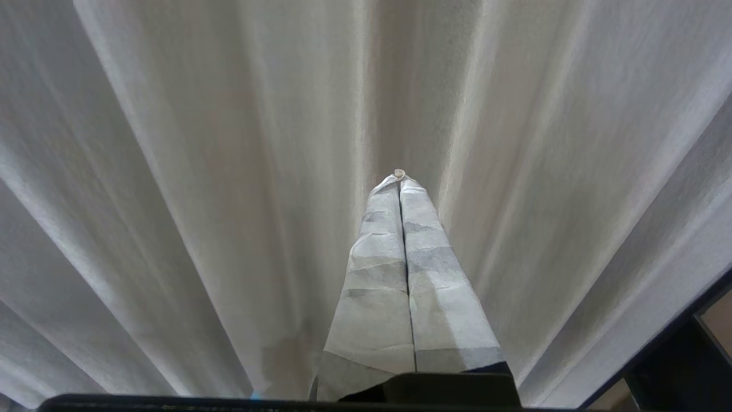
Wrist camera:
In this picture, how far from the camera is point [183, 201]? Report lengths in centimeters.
38.4cm.
